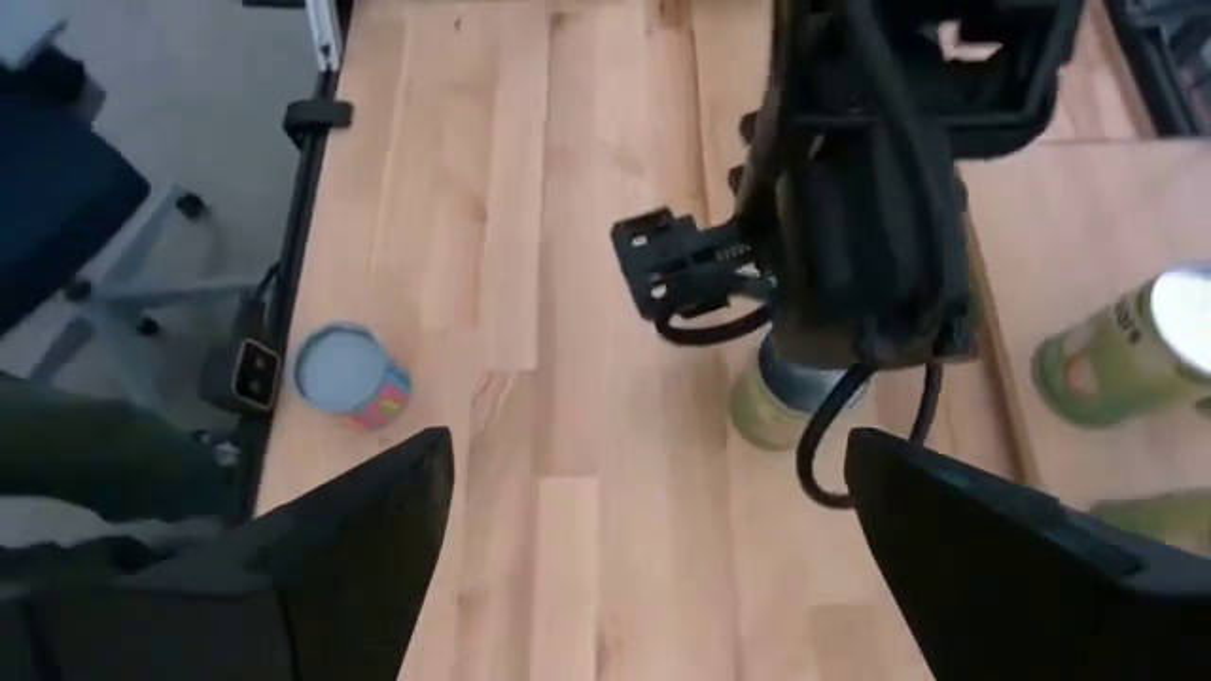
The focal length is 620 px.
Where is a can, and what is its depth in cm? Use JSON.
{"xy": [1121, 367], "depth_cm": 33.8}
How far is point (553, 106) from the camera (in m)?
0.56
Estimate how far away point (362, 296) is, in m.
0.49
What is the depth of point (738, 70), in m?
0.56
